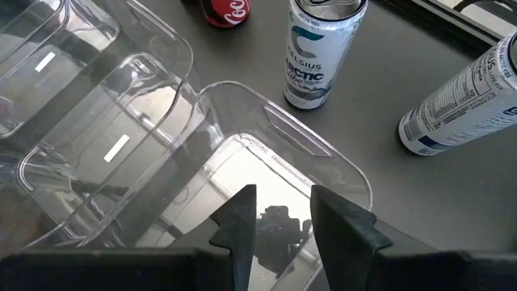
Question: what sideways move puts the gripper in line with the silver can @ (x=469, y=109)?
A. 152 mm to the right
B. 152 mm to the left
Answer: A.

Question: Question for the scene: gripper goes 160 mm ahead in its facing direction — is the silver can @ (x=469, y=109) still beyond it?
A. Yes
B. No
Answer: B.

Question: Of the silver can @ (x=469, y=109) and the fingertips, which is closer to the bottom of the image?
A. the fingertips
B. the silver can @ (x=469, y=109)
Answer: A.

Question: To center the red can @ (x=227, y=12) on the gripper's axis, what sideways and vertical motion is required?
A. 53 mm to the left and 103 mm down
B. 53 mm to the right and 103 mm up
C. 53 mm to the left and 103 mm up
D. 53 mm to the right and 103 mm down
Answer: C.

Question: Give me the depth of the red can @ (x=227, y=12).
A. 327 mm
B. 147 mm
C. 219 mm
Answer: A.

